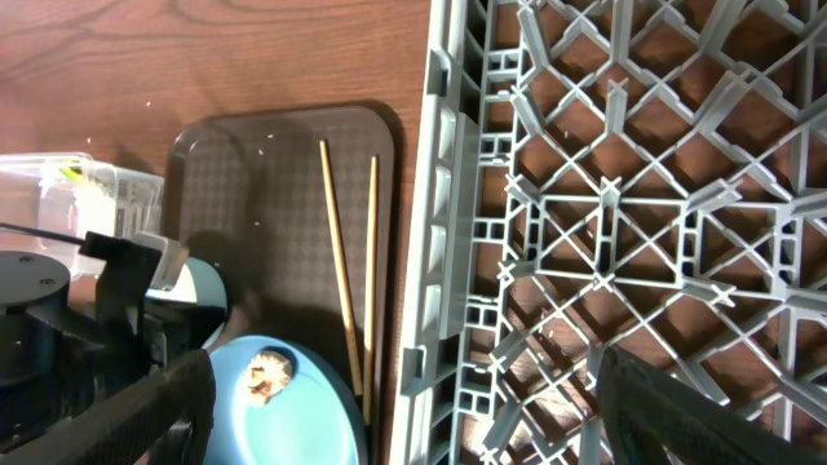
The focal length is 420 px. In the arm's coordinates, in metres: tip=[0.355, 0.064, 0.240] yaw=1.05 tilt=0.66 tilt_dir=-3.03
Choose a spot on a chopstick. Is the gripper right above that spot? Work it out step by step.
Chopstick: at (323, 142)
Going straight down, the gripper lands at: (543, 304)
Gap right in the image ≈ -0.200 m
Gap up in the image ≈ 0.144 m
Image right, in the arm's axes = (cos(yaw), sin(yaw)) = (cos(1.05), sin(1.05)) = (0.498, 0.867)
Image up, in the arm's axes = (-sin(yaw), cos(yaw)) = (-0.867, 0.498)
Move = gap right · image right + gap up · image up = -0.200 · (0.498, 0.867) + 0.144 · (-0.867, 0.498) = (-0.224, -0.102) m
Goal = tip + move = (0.355, 0.064) + (-0.224, -0.102) = (0.131, -0.038) m
Length of the move = √((-0.224)² + (-0.102)²) = 0.246 m
Lined up (within 0.02 m)? 0.246 ≥ 0.02, so no
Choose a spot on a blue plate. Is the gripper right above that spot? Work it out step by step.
Blue plate: at (305, 428)
Going straight down, the gripper lands at: (543, 304)
Gap right in the image ≈ -0.217 m
Gap up in the image ≈ -0.126 m
Image right, in the arm's axes = (cos(yaw), sin(yaw)) = (cos(1.05), sin(1.05)) = (0.498, 0.867)
Image up, in the arm's axes = (-sin(yaw), cos(yaw)) = (-0.867, 0.498)
Move = gap right · image right + gap up · image up = -0.217 · (0.498, 0.867) + (-0.126) · (-0.867, 0.498) = (0.001, -0.251) m
Goal = tip + move = (0.355, 0.064) + (0.001, -0.251) = (0.356, -0.187) m
Length of the move = √(0.001² + (-0.251)²) = 0.251 m
Lined up (within 0.02 m)? 0.251 ≥ 0.02, so no
